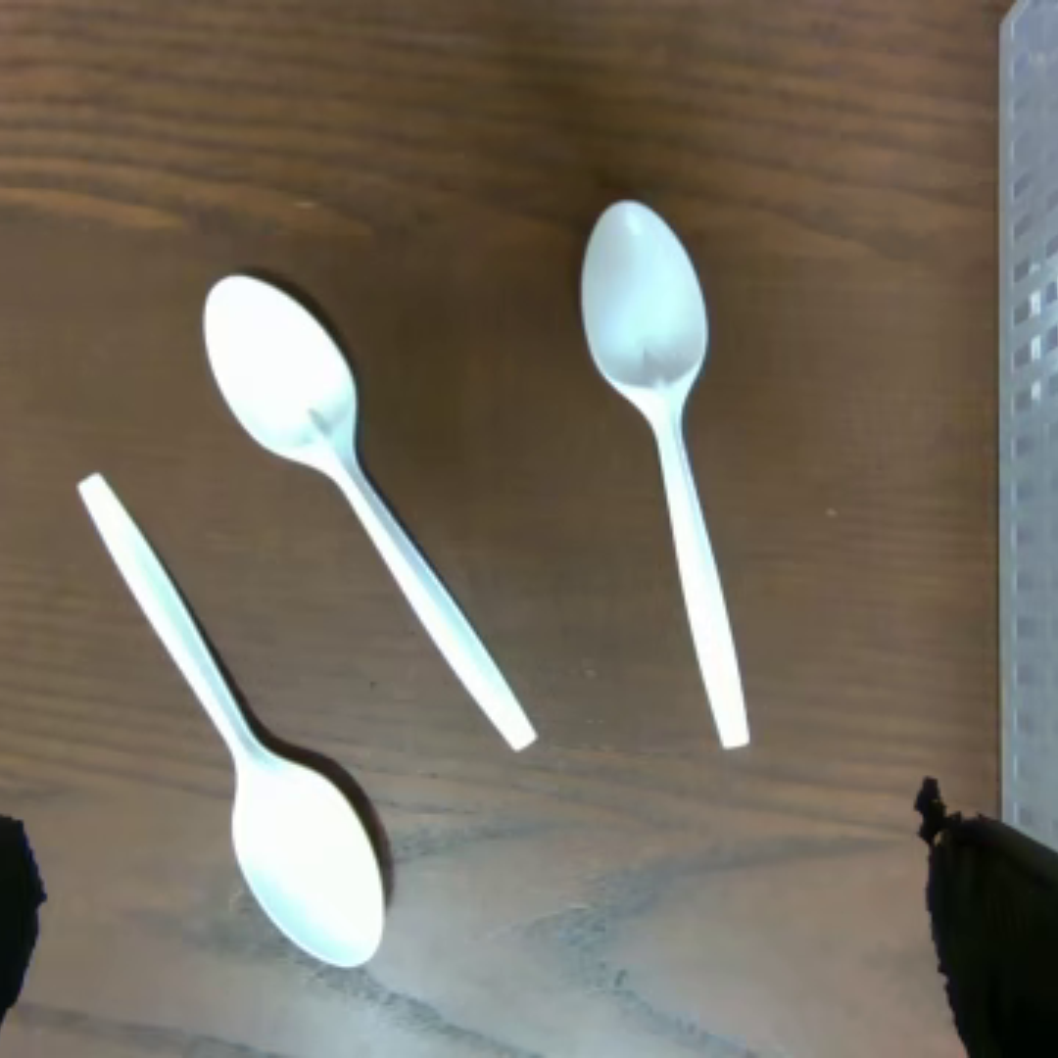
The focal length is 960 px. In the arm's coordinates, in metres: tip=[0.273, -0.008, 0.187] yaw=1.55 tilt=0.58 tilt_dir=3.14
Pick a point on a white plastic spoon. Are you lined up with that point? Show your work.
White plastic spoon: pixel (645, 307)
Going straight down, the gripper lands at: (474, 719)
Error right in the picture ≈ 0.050 m
Error up in the picture ≈ 0.127 m
Picture right, in the arm's axes = (cos(yaw), sin(yaw)) = (cos(1.55), sin(1.55)) = (0.021, 1.000)
Picture up, in the arm's axes = (-sin(yaw), cos(yaw)) = (-1.000, 0.021)
Move = error right × picture right + error up × picture up = 0.050 × (0.021, 1.000) + 0.127 × (-1.000, 0.021) = (-0.126, 0.053) m
New position = tip + move = (0.273, -0.008) + (-0.126, 0.053) = (0.147, 0.045) m
Distance to move = √((-0.126)² + 0.053²) = 0.137 m
Lined up (within 0.02 m)? 0.137 ≥ 0.02, so no
